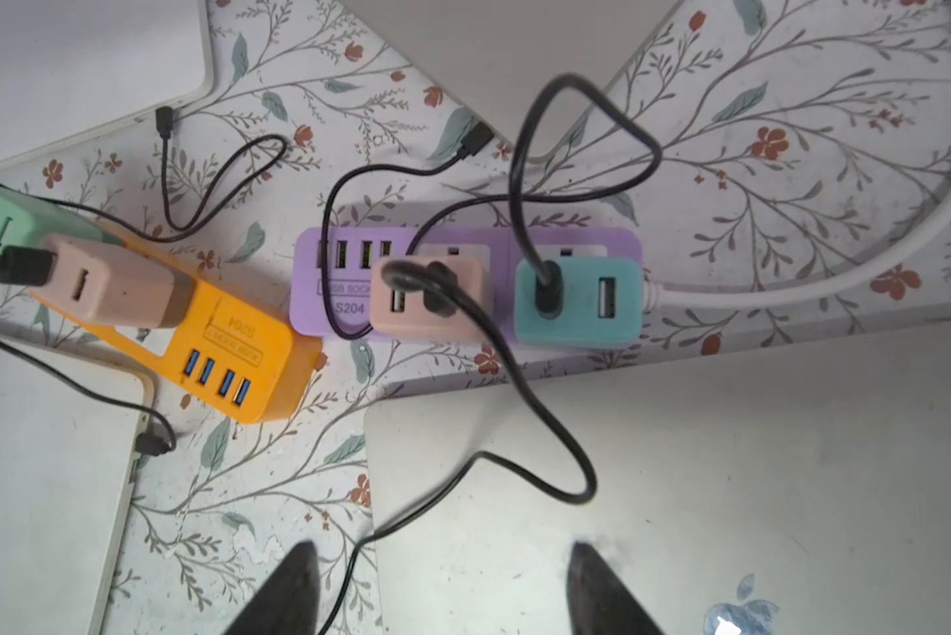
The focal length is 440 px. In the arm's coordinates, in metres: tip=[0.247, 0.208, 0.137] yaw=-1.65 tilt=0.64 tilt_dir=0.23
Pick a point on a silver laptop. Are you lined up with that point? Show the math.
Silver laptop: pixel (772, 479)
Spot straight below the gripper: (500, 475)
Gap right in the picture ≈ 0.112 m
Gap up in the picture ≈ 0.002 m
Picture right, in the arm's axes = (cos(yaw), sin(yaw)) = (cos(-1.65), sin(-1.65)) = (-0.079, -0.997)
Picture up, in the arm's axes = (-sin(yaw), cos(yaw)) = (0.997, -0.079)
Move = gap right × picture right + gap up × picture up = 0.112 × (-0.079, -0.997) + 0.002 × (0.997, -0.079) = (-0.007, -0.112) m
Target = tip + move = (0.247, 0.208) + (-0.007, -0.112) = (0.240, 0.096) m
Length of the move = √((-0.007)² + (-0.112)²) = 0.112 m
Lined up (within 0.02 m)? 0.112 ≥ 0.02, so no
